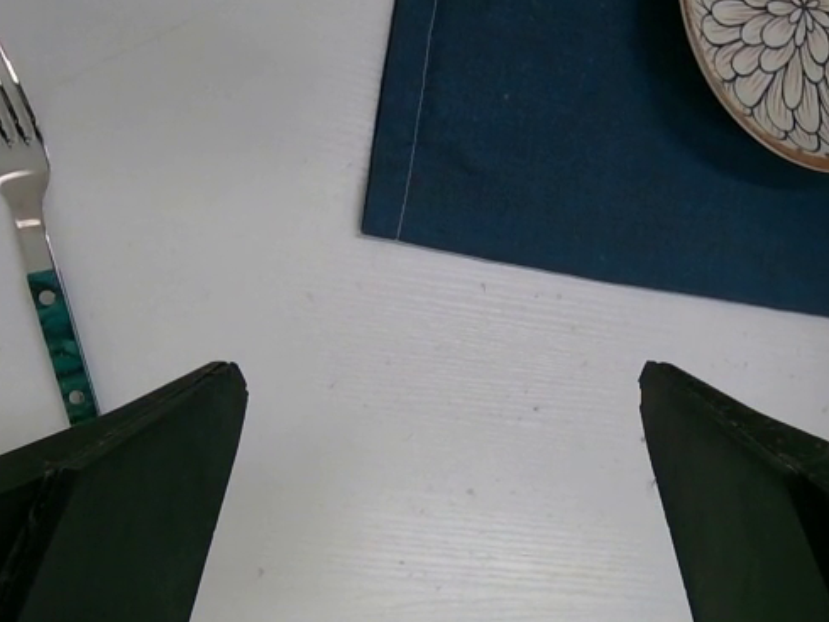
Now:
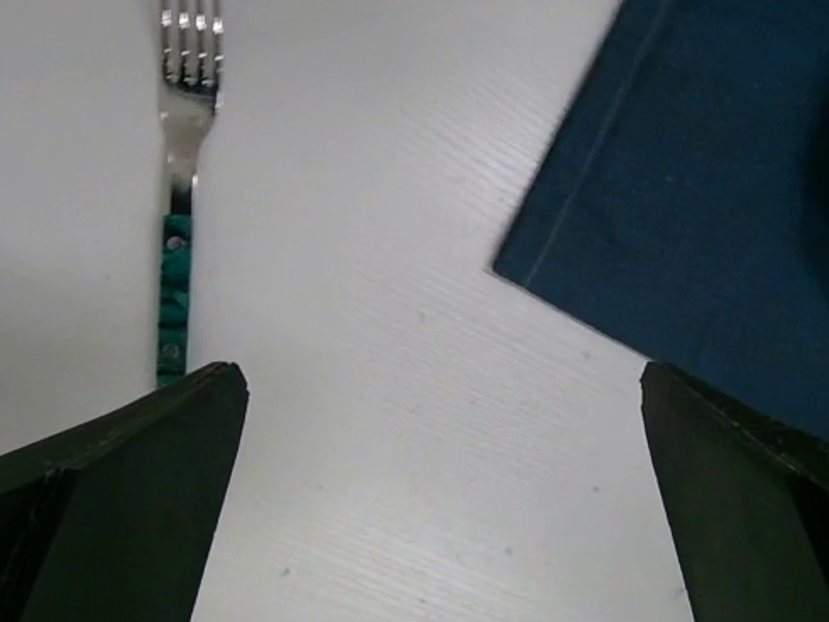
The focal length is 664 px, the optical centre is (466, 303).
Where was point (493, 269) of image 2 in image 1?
[362, 232]
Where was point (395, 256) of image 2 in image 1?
[264, 247]
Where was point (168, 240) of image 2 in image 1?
[39, 296]
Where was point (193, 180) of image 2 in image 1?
[46, 234]
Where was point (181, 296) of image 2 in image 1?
[69, 344]
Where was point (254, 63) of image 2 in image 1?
[69, 109]
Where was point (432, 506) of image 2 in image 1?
[380, 470]
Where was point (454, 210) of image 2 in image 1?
[306, 188]
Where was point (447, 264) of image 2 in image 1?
[317, 240]
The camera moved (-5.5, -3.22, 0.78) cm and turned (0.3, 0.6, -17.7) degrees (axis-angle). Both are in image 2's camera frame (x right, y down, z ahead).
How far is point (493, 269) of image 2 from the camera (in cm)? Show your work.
In image 1: (362, 232)
Lens distortion: small
Without the rotation = (362, 232) rotated by (-0.3, -0.6, 17.7) degrees = (381, 206)
Shift in x = 381 - 493 = -112 px
Pixels from centre = 381 - 466 = -85 px
Depth = (focal length × move right - pixels from centre × move ahead) / shift = (664 × (-5.5) - (-85) × 0.78) / (-112) = (-3652 - (-66.3)) / (-112) = -3585.7 / (-112) = 32.0 cm
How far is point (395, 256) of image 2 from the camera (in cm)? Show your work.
In image 1: (264, 247)
Lens distortion: small
Without the rotation = (264, 247) rotated by (-0.3, -0.6, 17.7) degrees = (283, 190)
Shift in x = 283 - 395 = -112 px
Pixels from centre = 283 - 466 = -183 px
Depth = (focal length × move right - pixels from centre × move ahead) / shift = (664 × (-5.5) - (-183) × 0.78) / (-112) = (-3652 - (-142.74)) / (-112) = -3509.26 / (-112) = 31.3 cm
